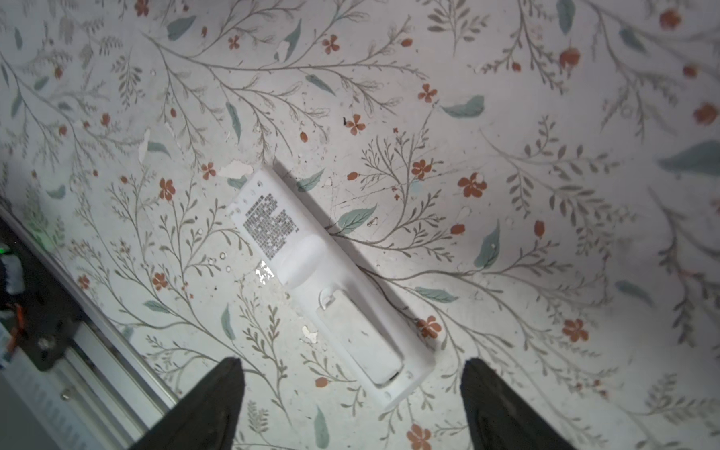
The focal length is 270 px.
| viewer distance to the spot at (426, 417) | 191 mm. |
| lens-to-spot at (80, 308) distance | 258 mm. |
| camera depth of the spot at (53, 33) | 267 mm. |
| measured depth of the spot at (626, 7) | 165 mm. |
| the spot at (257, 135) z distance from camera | 218 mm. |
